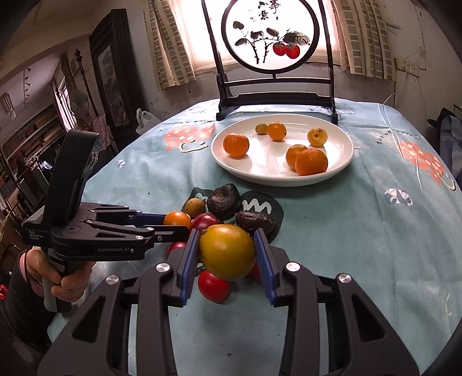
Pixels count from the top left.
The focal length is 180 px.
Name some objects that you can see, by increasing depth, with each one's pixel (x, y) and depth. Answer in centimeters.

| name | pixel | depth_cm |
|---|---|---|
| red cherry tomato | [214, 289] | 13.5 |
| red cherry tomato | [254, 274] | 14.8 |
| dark brown dried fruit | [250, 221] | 17.3 |
| red cherry tomato | [202, 221] | 18.4 |
| dark brown dried fruit | [224, 202] | 22.0 |
| white plate | [264, 163] | 28.8 |
| orange cherry tomato | [277, 131] | 32.5 |
| red cherry tomato | [293, 51] | 35.1 |
| red cherry tomato | [280, 49] | 36.6 |
| white plastic bag | [146, 120] | 112.6 |

